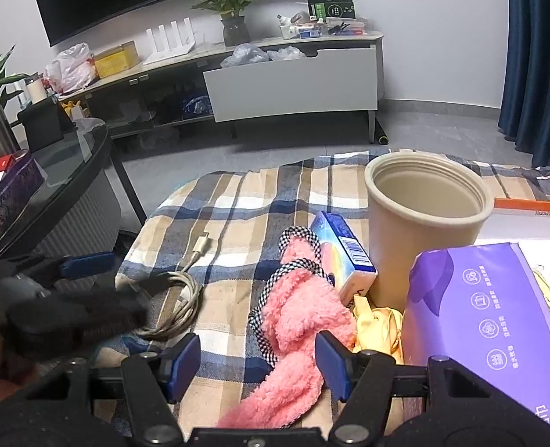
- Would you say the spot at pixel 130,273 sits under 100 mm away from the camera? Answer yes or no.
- No
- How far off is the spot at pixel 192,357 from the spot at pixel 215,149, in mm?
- 1417 mm
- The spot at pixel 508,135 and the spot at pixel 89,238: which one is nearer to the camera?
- The spot at pixel 89,238
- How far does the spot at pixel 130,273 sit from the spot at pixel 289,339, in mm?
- 208 mm
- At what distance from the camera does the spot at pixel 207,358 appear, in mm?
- 234 mm
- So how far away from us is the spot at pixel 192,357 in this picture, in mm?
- 110 mm
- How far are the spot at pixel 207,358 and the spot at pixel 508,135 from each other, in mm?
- 1689 mm
